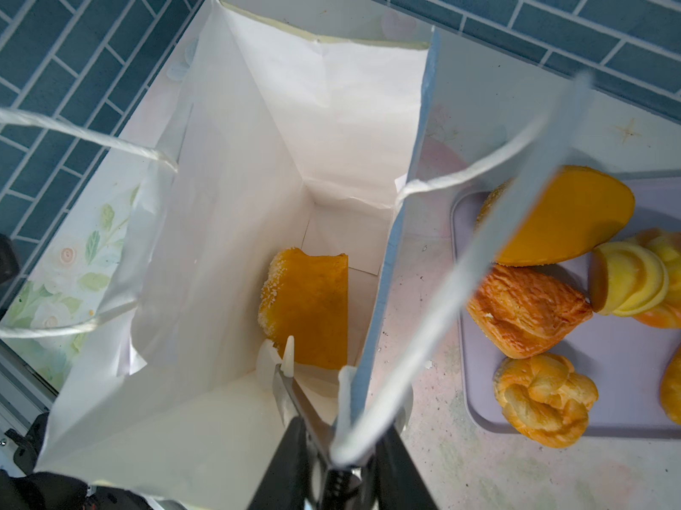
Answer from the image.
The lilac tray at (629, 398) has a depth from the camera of 0.32 m.
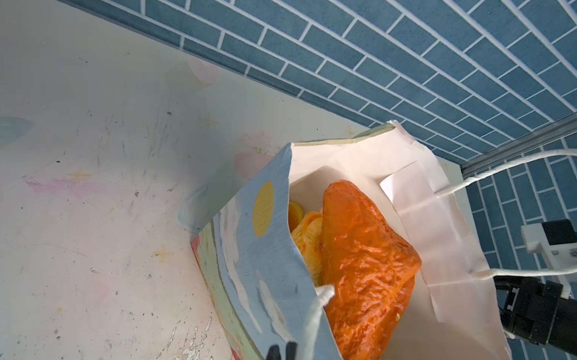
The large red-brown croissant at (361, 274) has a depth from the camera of 0.17 m.
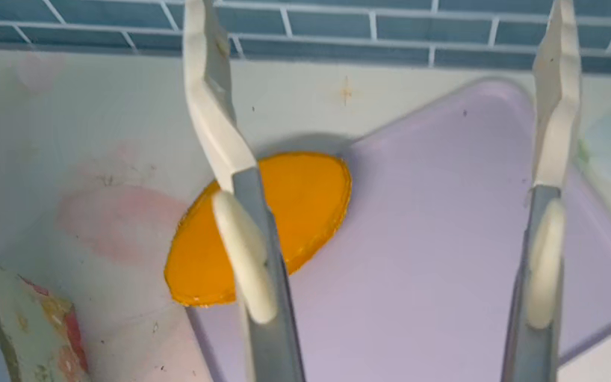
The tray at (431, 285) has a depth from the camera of 0.45 m.
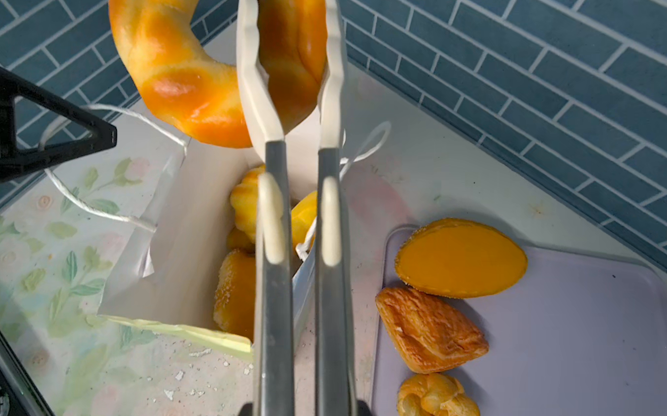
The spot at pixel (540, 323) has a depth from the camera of 0.48 m.
